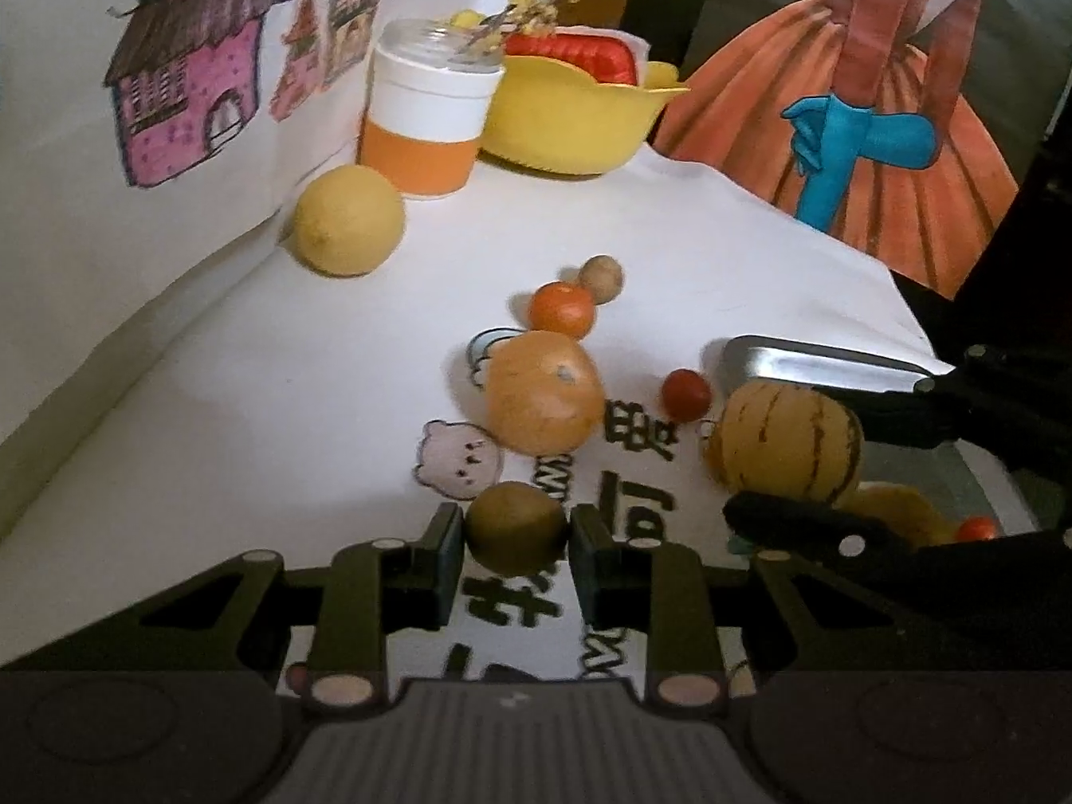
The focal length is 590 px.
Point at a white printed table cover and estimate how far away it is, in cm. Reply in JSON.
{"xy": [256, 429], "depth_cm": 20.8}
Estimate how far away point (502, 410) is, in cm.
21.9
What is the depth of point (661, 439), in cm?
26.3
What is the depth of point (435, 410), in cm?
24.2
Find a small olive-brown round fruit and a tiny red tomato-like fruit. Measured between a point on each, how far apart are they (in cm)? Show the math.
Small olive-brown round fruit: at (516, 525), depth ≈ 15.1 cm
Tiny red tomato-like fruit: at (686, 394), depth ≈ 26.7 cm
Difference in the image plane ≈ 8.5 cm
Depth difference = 26.7 − 15.1 = 11.6 cm
Total distance = √(difference in the image plane² + depth difference²) = √(8.5² + 11.6²) = 14.4 cm
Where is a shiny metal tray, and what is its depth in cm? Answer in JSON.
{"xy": [814, 366], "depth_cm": 32.8}
